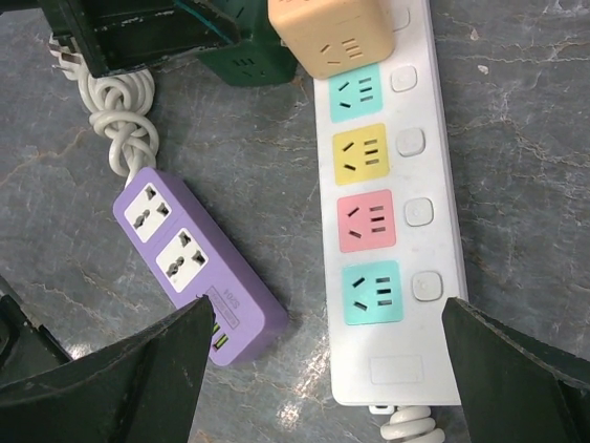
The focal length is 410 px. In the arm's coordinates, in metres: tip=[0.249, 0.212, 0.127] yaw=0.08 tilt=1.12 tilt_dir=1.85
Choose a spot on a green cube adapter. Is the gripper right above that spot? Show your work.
Green cube adapter: at (257, 62)
Spot straight below the gripper: (387, 321)
Gap right in the picture: about -0.085 m
Gap up in the picture: about 0.181 m
Picture right, in the arm's axes = (cos(yaw), sin(yaw)) = (cos(0.08), sin(0.08)) = (0.997, 0.080)
Picture up, in the arm's axes = (-sin(yaw), cos(yaw)) = (-0.080, 0.997)
Move = gap right * picture right + gap up * picture up = -0.085 * (0.997, 0.080) + 0.181 * (-0.080, 0.997) = (-0.099, 0.174) m
Goal = tip + move = (0.249, 0.212) + (-0.099, 0.174) = (0.150, 0.386) m
Length of the move = sqrt((-0.099)^2 + 0.174^2) = 0.200 m
Lined up (within 0.02 m)? 0.200 >= 0.02, so no
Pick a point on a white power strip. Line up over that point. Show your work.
White power strip: at (392, 240)
Spot straight below the gripper: (387, 321)
Gap right in the picture: about 0.005 m
Gap up in the picture: about 0.045 m
Picture right, in the arm's axes = (cos(yaw), sin(yaw)) = (cos(0.08), sin(0.08)) = (0.997, 0.080)
Picture up, in the arm's axes = (-sin(yaw), cos(yaw)) = (-0.080, 0.997)
Move = gap right * picture right + gap up * picture up = 0.005 * (0.997, 0.080) + 0.045 * (-0.080, 0.997) = (0.001, 0.045) m
Goal = tip + move = (0.249, 0.212) + (0.001, 0.045) = (0.250, 0.257) m
Length of the move = sqrt(0.001^2 + 0.045^2) = 0.045 m
Lined up before the move (within 0.02 m)? 0.045 >= 0.02, so no
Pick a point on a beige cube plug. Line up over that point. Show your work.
Beige cube plug: at (336, 37)
Spot straight below the gripper: (387, 321)
Gap right in the picture: about -0.011 m
Gap up in the picture: about 0.152 m
Picture right, in the arm's axes = (cos(yaw), sin(yaw)) = (cos(0.08), sin(0.08)) = (0.997, 0.080)
Picture up, in the arm's axes = (-sin(yaw), cos(yaw)) = (-0.080, 0.997)
Move = gap right * picture right + gap up * picture up = -0.011 * (0.997, 0.080) + 0.152 * (-0.080, 0.997) = (-0.023, 0.151) m
Goal = tip + move = (0.249, 0.212) + (-0.023, 0.151) = (0.226, 0.363) m
Length of the move = sqrt((-0.023)^2 + 0.151^2) = 0.153 m
Lined up before the move (within 0.02 m)? 0.153 >= 0.02, so no
